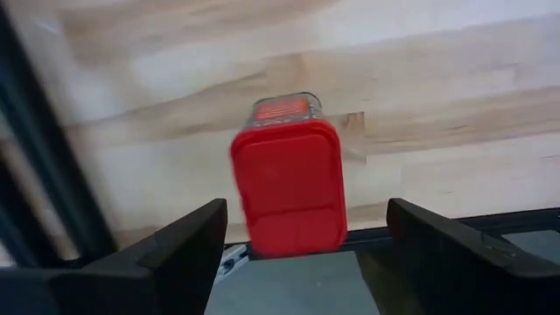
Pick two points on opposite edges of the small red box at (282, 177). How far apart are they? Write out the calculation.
True size: about 4.7 cm
Opposite edges: (238, 185), (341, 167)
Size in pixels = sqrt((341 - 238)^2 + (185 - 167)^2) = 105 px
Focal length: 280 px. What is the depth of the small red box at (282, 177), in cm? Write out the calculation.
Depth = focal length * true size / size in pixels = 280 * 4.7 / 105 = 12.5 cm
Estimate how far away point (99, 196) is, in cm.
22.9
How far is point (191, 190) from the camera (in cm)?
22.6
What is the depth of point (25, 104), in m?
0.186
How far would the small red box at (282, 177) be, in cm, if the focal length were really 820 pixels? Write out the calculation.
Depth = focal length * true size / size in pixels = 820 * 4.7 / 105 = 36.7 cm
